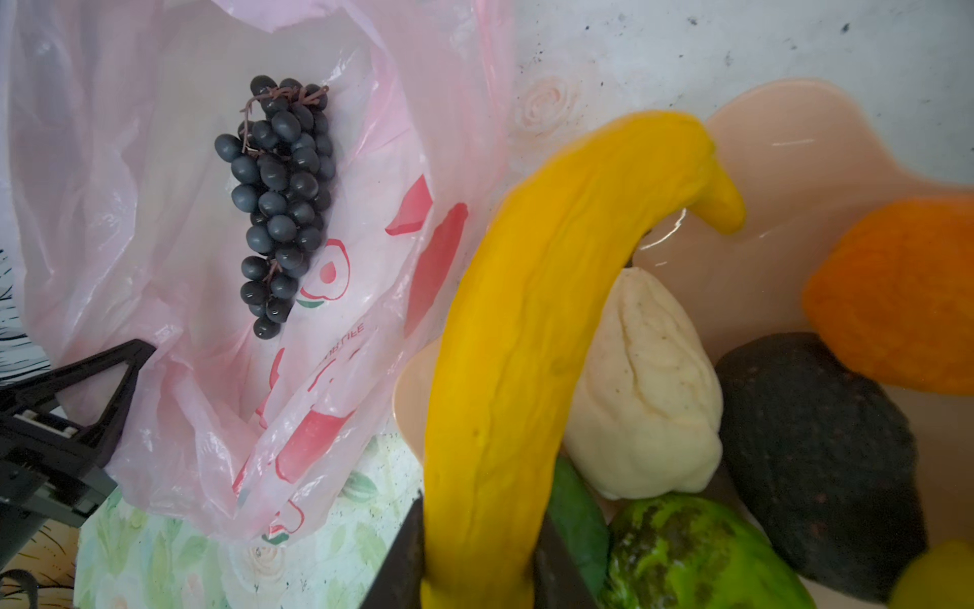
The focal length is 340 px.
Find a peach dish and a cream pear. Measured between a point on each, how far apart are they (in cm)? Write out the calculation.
Peach dish: pixel (823, 143), depth ≈ 11.2 cm
Cream pear: pixel (642, 389), depth ≈ 12.0 cm
Gap across the image ≈ 9.5 cm
Depth gap = 12.0 − 11.2 = 0.8 cm
Straight-line distance = √(gap across the image² + depth gap²) = √(9.5² + 0.8²) = 9.5 cm
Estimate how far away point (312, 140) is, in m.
0.25
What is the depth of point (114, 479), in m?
0.22
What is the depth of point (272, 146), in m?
0.24
